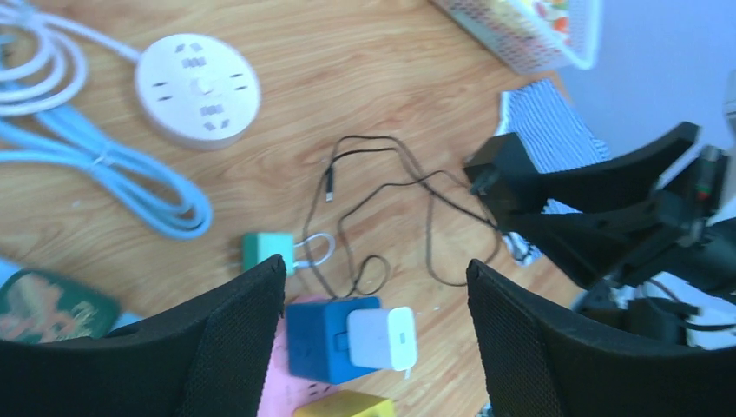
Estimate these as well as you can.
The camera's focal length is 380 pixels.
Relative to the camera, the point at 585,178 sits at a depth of 292 millimeters.
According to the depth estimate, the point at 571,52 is 522 millimeters from the camera.
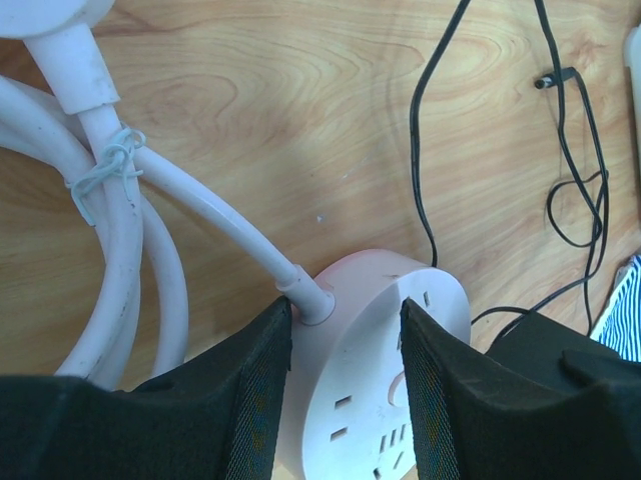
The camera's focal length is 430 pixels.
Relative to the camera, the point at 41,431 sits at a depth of 33 millimeters.
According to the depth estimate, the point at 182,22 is 116 millimeters from the camera.
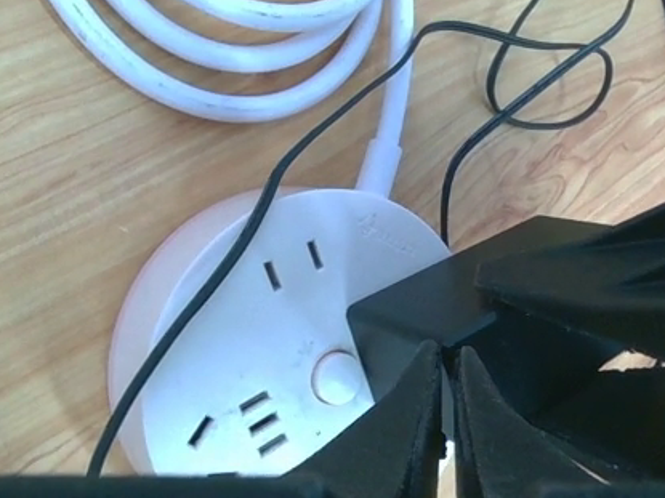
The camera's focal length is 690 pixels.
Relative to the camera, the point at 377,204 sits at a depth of 188 millimeters.
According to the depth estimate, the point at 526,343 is 157 millimeters from the camera.
